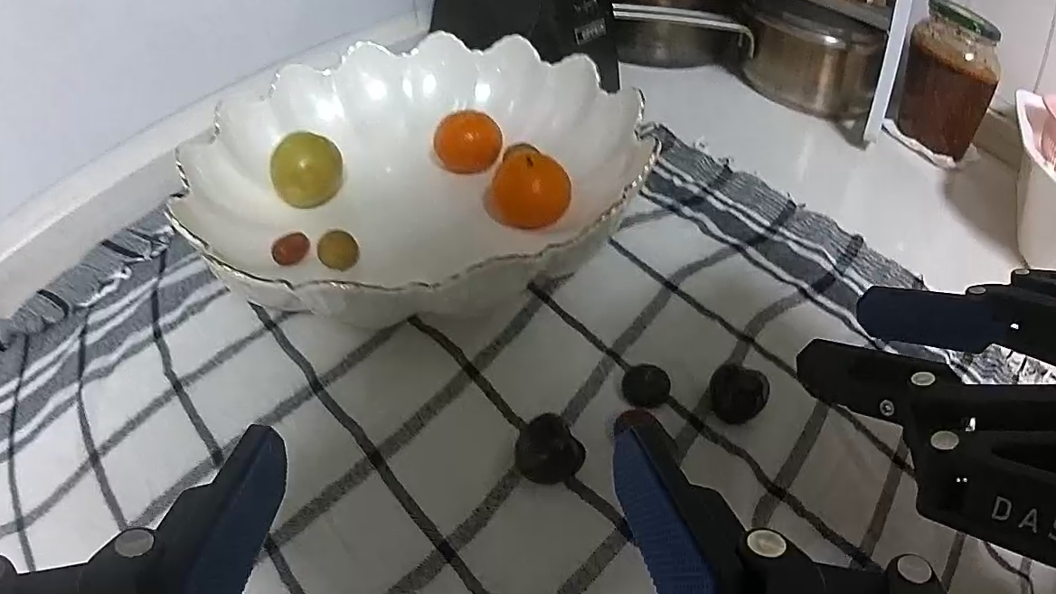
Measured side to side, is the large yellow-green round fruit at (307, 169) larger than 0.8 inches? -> yes
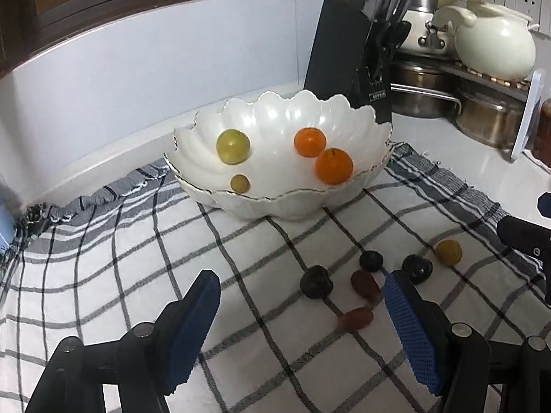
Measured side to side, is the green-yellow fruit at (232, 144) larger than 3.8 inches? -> no
